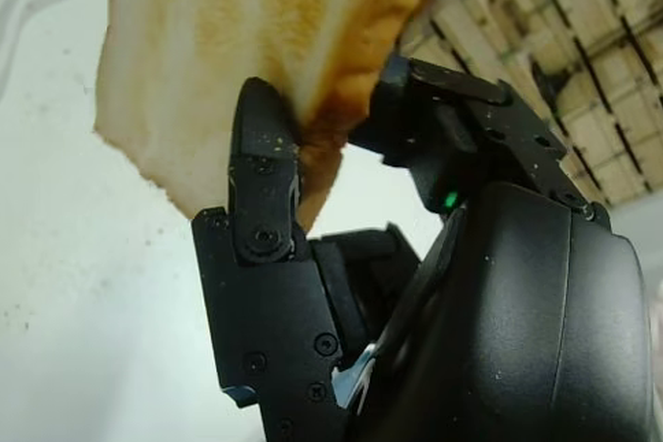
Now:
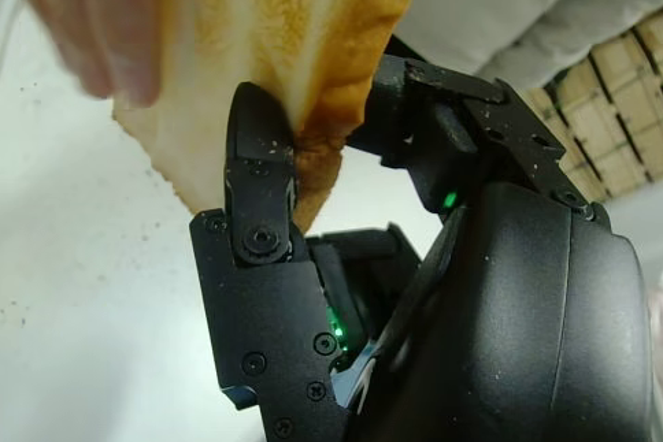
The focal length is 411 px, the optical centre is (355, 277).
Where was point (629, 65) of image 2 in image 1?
[628, 75]
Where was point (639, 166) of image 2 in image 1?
[637, 176]
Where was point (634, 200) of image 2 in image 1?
[634, 209]
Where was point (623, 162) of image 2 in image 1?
[622, 171]
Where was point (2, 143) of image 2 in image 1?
[8, 148]
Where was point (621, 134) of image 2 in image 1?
[620, 144]
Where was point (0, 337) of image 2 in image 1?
[4, 340]
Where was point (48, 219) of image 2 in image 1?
[53, 224]
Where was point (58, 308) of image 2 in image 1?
[61, 312]
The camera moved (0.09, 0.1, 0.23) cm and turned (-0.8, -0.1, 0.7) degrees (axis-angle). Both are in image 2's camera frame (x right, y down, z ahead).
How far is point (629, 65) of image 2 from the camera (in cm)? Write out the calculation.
Same point in image 1: (628, 75)
Lens distortion: small
Without the rotation = (628, 75) rotated by (0.8, 0.1, -0.7) degrees = (628, 64)
Disparity in x = 628 - 629 = -1 px, too small to triangulate
Depth ≈ 226.8 cm
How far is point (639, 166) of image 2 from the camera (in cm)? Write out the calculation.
Same point in image 1: (637, 176)
Lens distortion: small
Without the rotation = (637, 176) rotated by (0.8, 0.1, -0.7) degrees = (638, 166)
Disparity in x = 638 - 639 = -1 px, too small to triangulate
Depth ≈ 266.0 cm
